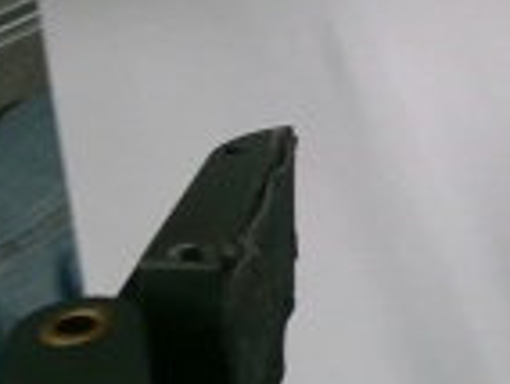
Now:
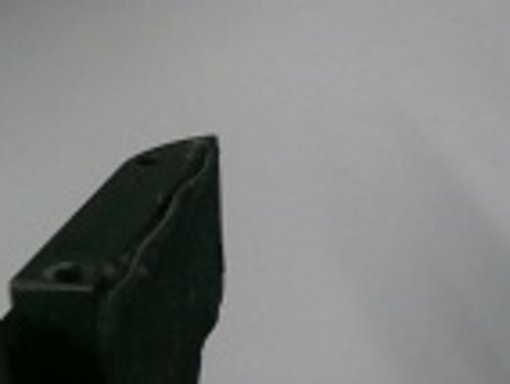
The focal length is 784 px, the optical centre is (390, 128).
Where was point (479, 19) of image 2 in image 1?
out of view
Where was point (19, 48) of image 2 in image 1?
[208, 39]
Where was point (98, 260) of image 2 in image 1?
on the gripper
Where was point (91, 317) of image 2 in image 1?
on the gripper
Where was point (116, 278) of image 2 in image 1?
on the gripper
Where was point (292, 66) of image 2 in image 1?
out of view
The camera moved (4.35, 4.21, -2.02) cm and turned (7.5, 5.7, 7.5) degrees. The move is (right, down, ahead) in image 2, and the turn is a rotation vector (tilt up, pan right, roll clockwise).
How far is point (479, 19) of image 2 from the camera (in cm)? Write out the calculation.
Match in image 1: out of view, so can't triangulate
Estimated depth ≈ 22.8 cm
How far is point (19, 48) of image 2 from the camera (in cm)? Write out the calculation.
Match in image 1: (208, 39)
Lens distortion: small
Without the rotation = (208, 39) rotated by (-7.5, -5.7, -7.5) degrees = (121, 171)
Shift in y = 171 - 48 = 123 px
Pixels from centre = 171 - 128 = 43 px
Depth = (focal length * move down - pixels from centre * move ahead) / shift = (784 * 4.21 - 43 * (-2.02)) / 123 = (3300.64 - (-86.86)) / 123 = 3387.5 / 123 = 27.5 cm
